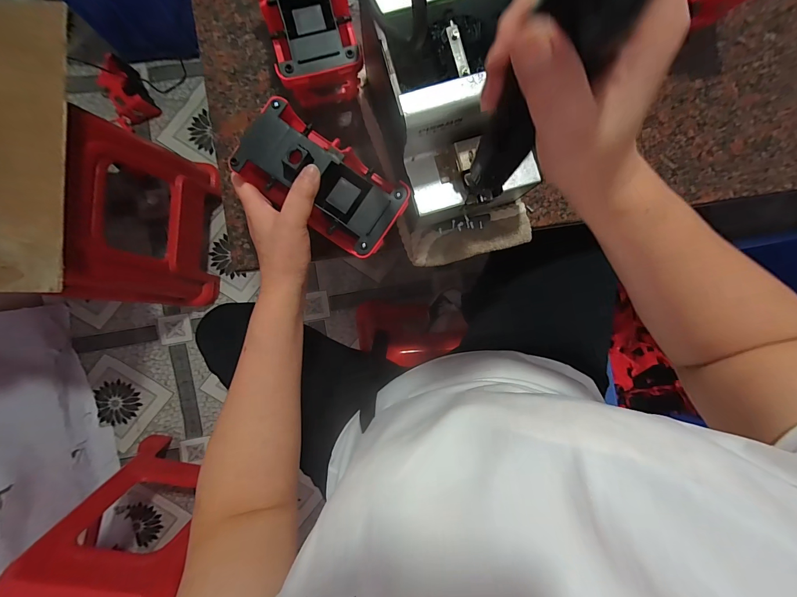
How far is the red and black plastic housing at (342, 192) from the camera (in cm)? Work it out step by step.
Endpoints: (247, 128), (390, 229)
Real size ≈ 16.0 cm
Size in the image = √((390 - 247)² + (229 - 128)²) = 175 px
Focal length ≈ 350 px
Distance from the camera = focal length × real size / size in the image = 350 × 16.0 / 175 = 32.0 cm
